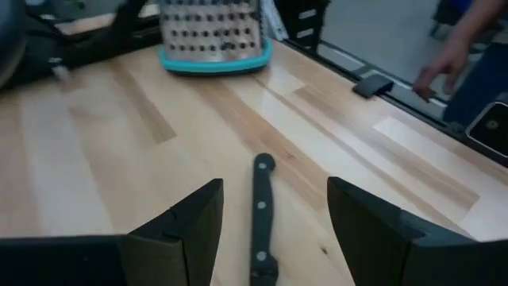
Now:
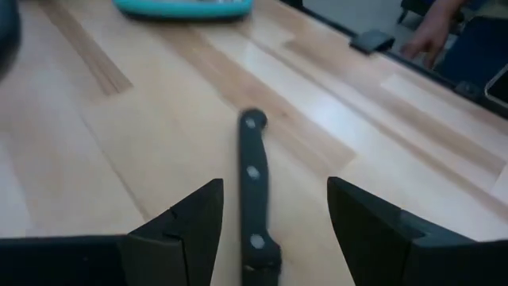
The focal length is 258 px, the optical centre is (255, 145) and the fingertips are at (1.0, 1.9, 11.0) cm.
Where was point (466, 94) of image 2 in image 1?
[453, 135]
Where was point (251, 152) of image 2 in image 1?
[261, 189]
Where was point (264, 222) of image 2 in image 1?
[268, 242]
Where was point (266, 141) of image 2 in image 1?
[274, 180]
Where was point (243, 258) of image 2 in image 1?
[252, 270]
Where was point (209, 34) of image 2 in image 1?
[233, 85]
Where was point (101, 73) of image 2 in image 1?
[152, 124]
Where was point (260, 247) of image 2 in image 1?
[263, 259]
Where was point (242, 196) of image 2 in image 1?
[253, 224]
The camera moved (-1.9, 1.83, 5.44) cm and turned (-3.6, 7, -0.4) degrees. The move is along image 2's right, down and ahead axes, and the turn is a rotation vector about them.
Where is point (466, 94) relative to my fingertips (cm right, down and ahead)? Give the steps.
Match in image 1: (453, 135)
Lens distortion: small
Corrected for the turn = (453, 135) rotated by (3.6, -7, 0.4) degrees = (408, 121)
Shift in x = 408 − 466 = -58 px
Pixels from centre = 408 − 255 = 153 px
Depth = (focal length × move right − pixels from centre × move ahead) / shift = (258 × (-1.9) − 153 × 5.44) / (-58) = (-490.2 − 832.32) / (-58) = -1322.52 / (-58) = 22.8 cm
Right of the camera ≈ 18.9 cm
Down from the camera ≈ -4.5 cm
From the fingertips = (right, down, depth) − fingertips = (18.9, -4.5, 22.8) − (1.0, 1.9, 11.0) = (17.9, -6.4, 11.8) cm
Between the fingers? no
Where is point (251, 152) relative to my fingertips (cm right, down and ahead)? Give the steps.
Match in image 1: (261, 189)
Lens distortion: small
Corrected for the turn = (261, 189) rotated by (3.6, -7, 0.4) degrees = (229, 173)
Shift in x = 229 − 251 = -22 px
Pixels from centre = 229 − 255 = -26 px
Depth = (focal length × move right − pixels from centre × move ahead) / shift = (258 × (-1.9) − (-26) × 5.44) / (-22) = (-490.2 − (-141.44)) / (-22) = -348.76 / (-22) = 15.9 cm
Right of the camera = (x − centre x) × depth / focal length = (251 − 255) × 15.9 / 258 = -0.2 cm
Down from the camera = (y − centre y) × depth / focal length = (152 − 145) × 15.9 / 258 = 0.4 cm
From the fingertips = (right, down, depth) − fingertips = (-0.2, 0.4, 15.9) − (1.0, 1.9, 11.0) = (-1.2, -1.5, 4.9) cm
Between the fingers? no
